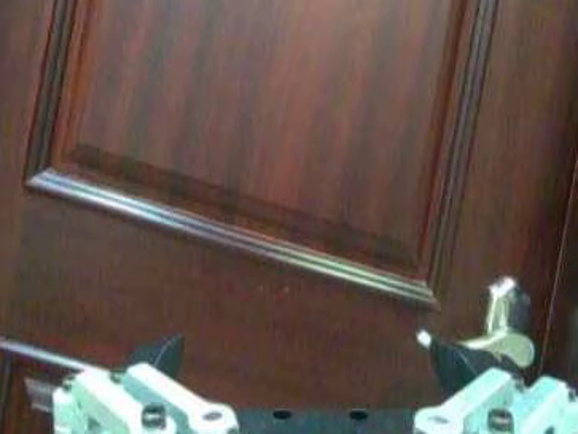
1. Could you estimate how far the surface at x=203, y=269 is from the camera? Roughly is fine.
517 mm
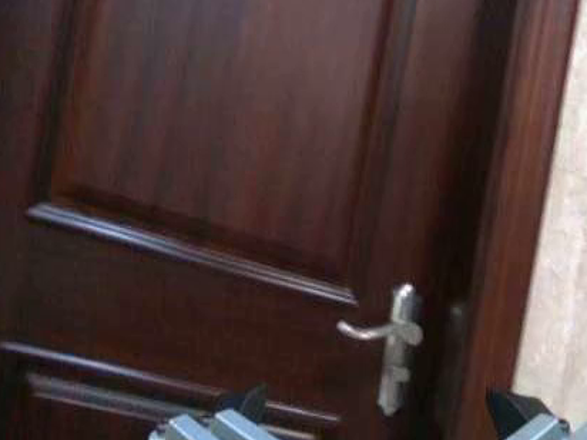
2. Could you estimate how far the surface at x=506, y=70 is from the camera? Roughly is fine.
582 mm
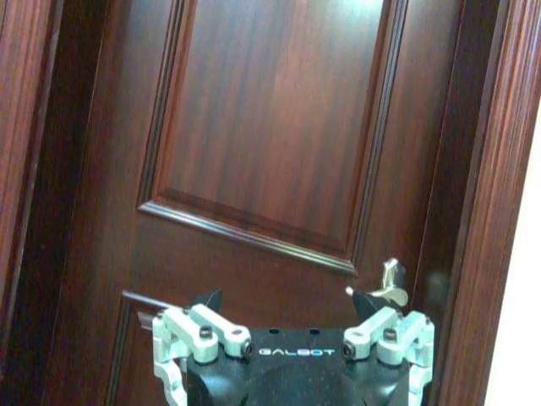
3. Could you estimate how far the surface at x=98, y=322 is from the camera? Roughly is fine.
511 mm
